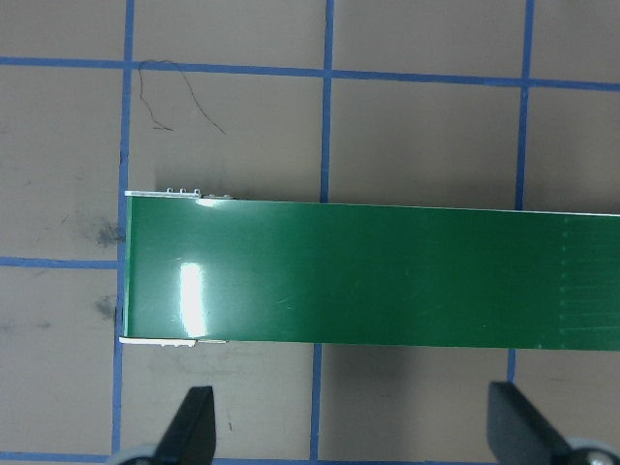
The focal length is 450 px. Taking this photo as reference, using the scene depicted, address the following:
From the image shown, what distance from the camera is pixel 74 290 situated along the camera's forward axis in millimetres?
544

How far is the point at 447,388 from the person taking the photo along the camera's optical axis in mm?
558

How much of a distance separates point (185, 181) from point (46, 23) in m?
0.254

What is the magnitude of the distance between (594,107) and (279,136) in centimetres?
39.6

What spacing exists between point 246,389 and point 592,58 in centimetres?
59.7

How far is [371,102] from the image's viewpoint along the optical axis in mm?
552

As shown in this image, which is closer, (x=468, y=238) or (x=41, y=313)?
(x=468, y=238)

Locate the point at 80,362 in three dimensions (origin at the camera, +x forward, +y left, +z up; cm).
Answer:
(54.5, 28.4, -16.0)

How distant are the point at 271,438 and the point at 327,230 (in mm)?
274

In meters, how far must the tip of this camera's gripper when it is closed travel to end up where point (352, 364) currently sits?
0.409

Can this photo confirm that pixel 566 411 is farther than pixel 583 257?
Yes

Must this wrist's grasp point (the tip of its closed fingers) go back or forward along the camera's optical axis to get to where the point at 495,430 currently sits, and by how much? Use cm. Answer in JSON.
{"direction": "back", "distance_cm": 2.1}

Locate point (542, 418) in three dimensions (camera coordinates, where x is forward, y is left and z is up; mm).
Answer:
(120, -61, -50)

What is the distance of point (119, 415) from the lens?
547mm

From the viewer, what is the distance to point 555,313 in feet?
1.603

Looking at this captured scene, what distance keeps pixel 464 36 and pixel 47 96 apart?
1.689 ft

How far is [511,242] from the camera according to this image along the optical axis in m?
0.488

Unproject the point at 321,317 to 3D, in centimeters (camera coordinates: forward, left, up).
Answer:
(48.4, -0.7, -9.2)

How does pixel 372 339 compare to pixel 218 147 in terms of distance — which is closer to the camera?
pixel 372 339

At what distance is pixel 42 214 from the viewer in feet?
1.777

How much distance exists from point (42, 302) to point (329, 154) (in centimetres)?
39.4

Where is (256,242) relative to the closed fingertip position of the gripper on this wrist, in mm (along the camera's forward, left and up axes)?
(322, 74, 47)

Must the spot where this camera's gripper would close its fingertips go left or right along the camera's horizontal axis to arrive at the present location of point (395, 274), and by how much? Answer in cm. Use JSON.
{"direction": "right", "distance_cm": 7.6}

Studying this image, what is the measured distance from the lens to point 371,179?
553 mm

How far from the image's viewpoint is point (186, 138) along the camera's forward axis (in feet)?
1.793
